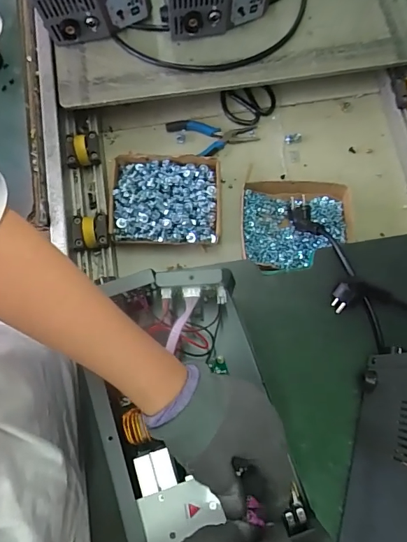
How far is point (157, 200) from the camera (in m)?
0.64
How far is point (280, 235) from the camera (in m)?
0.64
